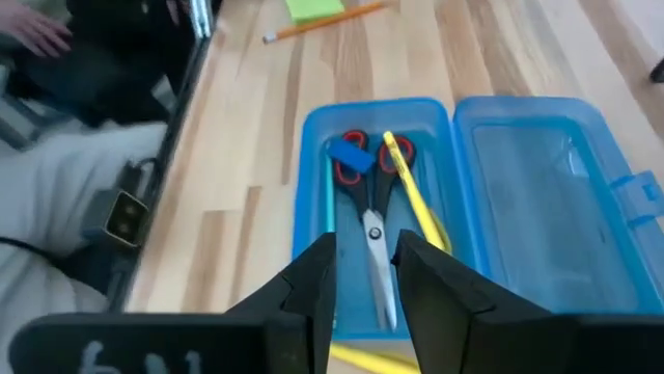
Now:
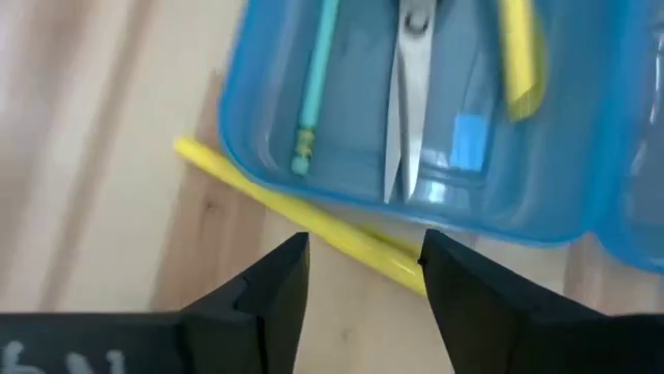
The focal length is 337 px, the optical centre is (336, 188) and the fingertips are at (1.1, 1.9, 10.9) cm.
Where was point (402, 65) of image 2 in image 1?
[373, 257]
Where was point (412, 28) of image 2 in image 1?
[373, 237]
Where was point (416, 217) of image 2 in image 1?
[402, 338]
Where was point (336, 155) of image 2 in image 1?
[350, 313]
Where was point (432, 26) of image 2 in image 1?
[383, 233]
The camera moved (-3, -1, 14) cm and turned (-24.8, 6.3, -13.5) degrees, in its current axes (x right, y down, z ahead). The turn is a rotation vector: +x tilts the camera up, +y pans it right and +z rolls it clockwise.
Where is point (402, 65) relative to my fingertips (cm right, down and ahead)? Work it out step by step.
Match in image 1: (373, 257)
Lens distortion: small
With the camera's turn undone = (373, 257) rotated by (24.8, -6.3, 13.5) degrees = (336, 112)
Shift in x = 336 - 402 = -66 px
Pixels from centre = 336 - 336 = 0 px
Depth = (focal length × move right - pixels from centre × move ahead) / shift = (337 × (-3) - 0 × 14) / (-66) = (-1011 - 0) / (-66) = -1011 / (-66) = 15.3 cm
Right of the camera = (x - centre x) × depth / focal length = (402 - 336) × 15.3 / 337 = 3.0 cm
Down from the camera = (y - centre y) × depth / focal length = (65 - 188) × 15.3 / 337 = -5.6 cm
Offset = (right, down, depth) - fingertips = (3.0, -5.6, 15.3) - (1.1, 1.9, 10.9) = (1.9, -7.5, 4.4) cm
Between the fingers? no
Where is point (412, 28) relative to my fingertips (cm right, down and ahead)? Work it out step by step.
Match in image 1: (373, 237)
Lens distortion: small
With the camera's turn undone = (373, 237) rotated by (24.8, -6.3, 13.5) degrees = (341, 93)
Shift in x = 341 - 412 = -71 px
Pixels from centre = 341 - 336 = 5 px
Depth = (focal length × move right - pixels from centre × move ahead) / shift = (337 × (-3) - 5 × 14) / (-71) = (-1011 - 70) / (-71) = -1081 / (-71) = 15.2 cm
Right of the camera = (x - centre x) × depth / focal length = (412 - 336) × 15.2 / 337 = 3.4 cm
Down from the camera = (y - centre y) × depth / focal length = (28 - 188) × 15.2 / 337 = -7.2 cm
Offset = (right, down, depth) - fingertips = (3.4, -7.2, 15.2) - (1.1, 1.9, 10.9) = (2.3, -9.1, 4.3) cm
Between the fingers? no
